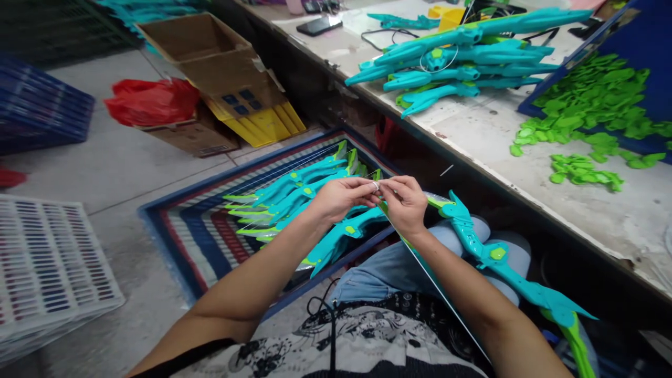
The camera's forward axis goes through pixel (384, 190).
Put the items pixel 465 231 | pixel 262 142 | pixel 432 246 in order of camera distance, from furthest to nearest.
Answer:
pixel 262 142 > pixel 465 231 > pixel 432 246

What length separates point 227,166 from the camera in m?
1.09

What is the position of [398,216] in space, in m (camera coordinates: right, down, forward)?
(0.021, 0.052, 0.249)

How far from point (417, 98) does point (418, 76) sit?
5.9 cm

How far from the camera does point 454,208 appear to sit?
42.6 cm

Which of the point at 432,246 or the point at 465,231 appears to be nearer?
the point at 432,246

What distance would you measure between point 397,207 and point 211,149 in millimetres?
1367

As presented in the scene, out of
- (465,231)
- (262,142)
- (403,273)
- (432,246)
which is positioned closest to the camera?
(432,246)

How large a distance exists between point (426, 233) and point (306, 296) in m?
0.91

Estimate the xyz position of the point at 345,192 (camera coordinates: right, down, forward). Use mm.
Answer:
(-57, 6, 246)

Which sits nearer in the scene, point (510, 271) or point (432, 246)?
point (432, 246)

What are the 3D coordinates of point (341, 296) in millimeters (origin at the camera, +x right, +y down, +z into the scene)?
(-90, 296, 348)

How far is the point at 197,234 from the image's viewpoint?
63.7 centimetres

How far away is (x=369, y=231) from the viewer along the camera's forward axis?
76.7 centimetres

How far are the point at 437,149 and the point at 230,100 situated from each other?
0.97 meters

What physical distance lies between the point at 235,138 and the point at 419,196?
1.37 m

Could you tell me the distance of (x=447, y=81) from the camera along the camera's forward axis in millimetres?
460

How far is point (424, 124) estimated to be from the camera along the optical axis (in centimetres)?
41.4

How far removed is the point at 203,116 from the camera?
2.792ft

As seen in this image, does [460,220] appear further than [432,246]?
Yes

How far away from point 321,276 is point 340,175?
473 mm

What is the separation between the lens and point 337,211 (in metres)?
0.24

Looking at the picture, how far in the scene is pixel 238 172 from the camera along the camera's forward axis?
2.131 ft
